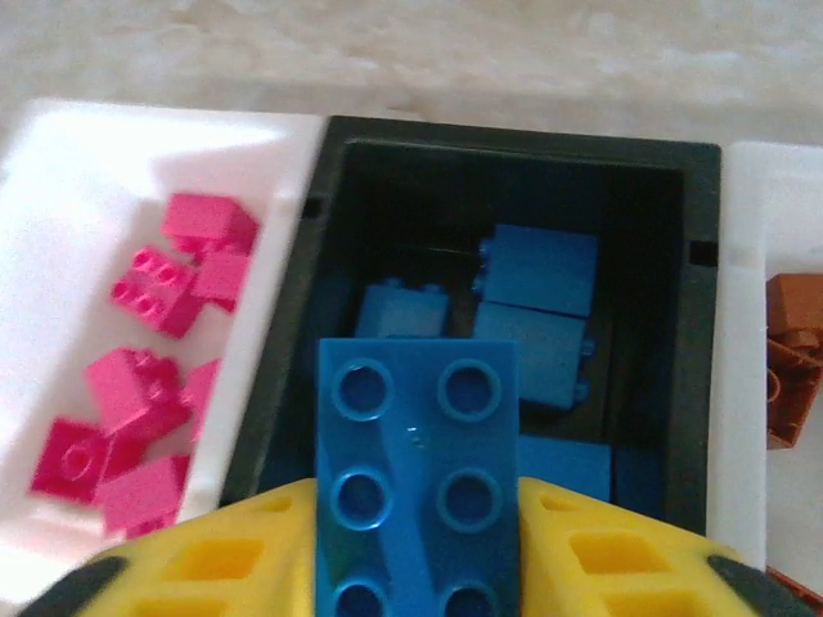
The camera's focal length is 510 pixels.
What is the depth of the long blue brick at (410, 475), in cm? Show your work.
Real size: about 3.1 cm
Edges: (315, 475), (517, 475)
Apparent size = 517 - 315 = 202 px
Depth = focal length * real size / apparent size = 510 * 3.1 / 202 = 7.8 cm
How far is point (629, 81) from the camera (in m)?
0.241
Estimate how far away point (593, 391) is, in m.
0.188
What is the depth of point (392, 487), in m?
0.078
